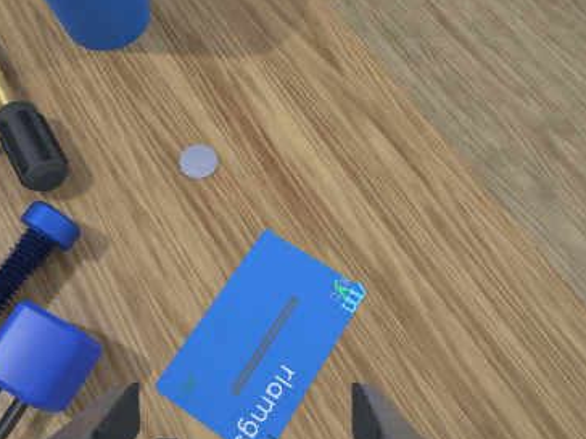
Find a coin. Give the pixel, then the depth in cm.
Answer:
[198, 161], 27.4 cm

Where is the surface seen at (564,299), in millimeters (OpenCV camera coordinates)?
(119, 35, 257)

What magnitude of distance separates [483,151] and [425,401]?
3.298 ft

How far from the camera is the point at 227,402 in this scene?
0.23 meters

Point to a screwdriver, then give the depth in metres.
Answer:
(20, 124), 0.256 metres

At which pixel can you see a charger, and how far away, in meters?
[34,365], 0.203 meters

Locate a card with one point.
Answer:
(261, 343)

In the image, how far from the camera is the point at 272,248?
0.850 ft

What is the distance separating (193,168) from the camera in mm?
272

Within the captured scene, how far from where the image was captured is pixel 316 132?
285 millimetres

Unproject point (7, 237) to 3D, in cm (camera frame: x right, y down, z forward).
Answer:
(-13.2, 0.8, 25.7)

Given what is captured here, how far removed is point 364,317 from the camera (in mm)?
249

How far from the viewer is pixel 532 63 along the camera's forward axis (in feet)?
4.12

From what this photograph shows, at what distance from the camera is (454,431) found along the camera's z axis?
0.23m

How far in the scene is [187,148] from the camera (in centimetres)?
27.6
